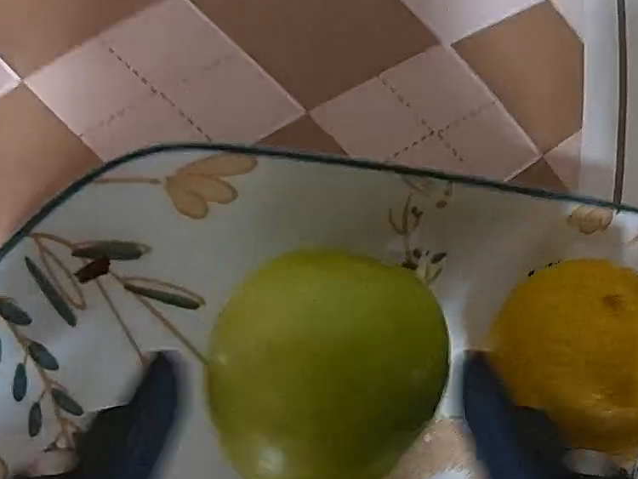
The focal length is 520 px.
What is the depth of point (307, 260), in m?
0.108
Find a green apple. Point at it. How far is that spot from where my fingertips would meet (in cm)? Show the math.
Where the fingertips would meet: pixel (315, 357), depth ≈ 13.1 cm
Green apple: pixel (327, 373), depth ≈ 9.4 cm
Forward = object depth - fingertip depth = 9.4 - 13.1 = -3.7 cm
Right of the fingertips ≈ 0.2 cm
Down from the fingertips ≈ -0.7 cm
Straight-line distance = √(forward² + right² + down²) = √((-3.7)² + 0.2² + (-0.7)²) = 3.8 cm
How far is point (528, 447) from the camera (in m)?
0.081
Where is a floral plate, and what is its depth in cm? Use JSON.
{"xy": [42, 291], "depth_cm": 11.3}
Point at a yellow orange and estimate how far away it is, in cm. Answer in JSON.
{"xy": [595, 355], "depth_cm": 10.9}
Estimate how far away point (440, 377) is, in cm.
10.6
